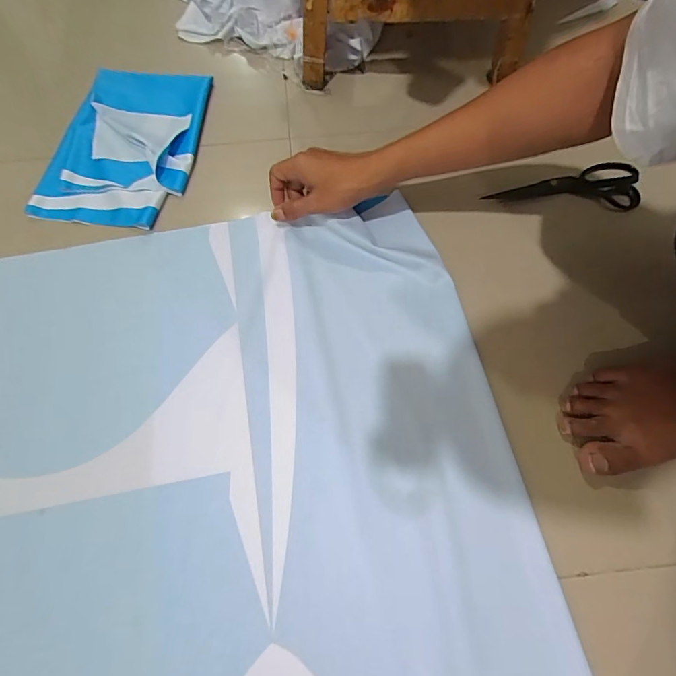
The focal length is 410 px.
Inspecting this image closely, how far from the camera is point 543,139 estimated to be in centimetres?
40.2

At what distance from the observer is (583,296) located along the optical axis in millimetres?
499

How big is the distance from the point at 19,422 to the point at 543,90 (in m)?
0.631

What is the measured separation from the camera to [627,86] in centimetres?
30.2

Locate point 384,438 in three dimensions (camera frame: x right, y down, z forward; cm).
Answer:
(5.0, 10.8, 43.4)

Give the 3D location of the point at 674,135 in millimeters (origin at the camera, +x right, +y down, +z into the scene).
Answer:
(221, -133, 267)

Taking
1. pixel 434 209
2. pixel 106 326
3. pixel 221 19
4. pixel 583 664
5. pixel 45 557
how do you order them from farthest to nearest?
pixel 221 19 → pixel 434 209 → pixel 106 326 → pixel 45 557 → pixel 583 664

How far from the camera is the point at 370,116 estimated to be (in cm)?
62.6

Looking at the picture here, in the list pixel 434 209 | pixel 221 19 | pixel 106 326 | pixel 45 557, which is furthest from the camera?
pixel 221 19

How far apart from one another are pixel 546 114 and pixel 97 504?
0.584m

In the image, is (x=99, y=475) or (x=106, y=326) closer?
(x=99, y=475)

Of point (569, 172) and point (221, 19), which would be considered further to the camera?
point (221, 19)

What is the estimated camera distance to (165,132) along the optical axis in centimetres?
59.8

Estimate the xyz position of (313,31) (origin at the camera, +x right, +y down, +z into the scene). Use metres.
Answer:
(-0.035, -0.430, 0.570)

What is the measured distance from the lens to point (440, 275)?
50.3cm

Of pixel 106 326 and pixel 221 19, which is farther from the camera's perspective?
pixel 221 19

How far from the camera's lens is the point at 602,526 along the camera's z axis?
15.83 inches

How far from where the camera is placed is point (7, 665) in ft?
1.181

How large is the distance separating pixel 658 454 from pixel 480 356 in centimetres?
18.8

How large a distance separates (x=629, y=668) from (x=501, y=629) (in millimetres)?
118

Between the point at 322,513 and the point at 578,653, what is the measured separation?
10.04 inches

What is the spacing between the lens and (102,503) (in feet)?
1.356

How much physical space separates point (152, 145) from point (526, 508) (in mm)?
649
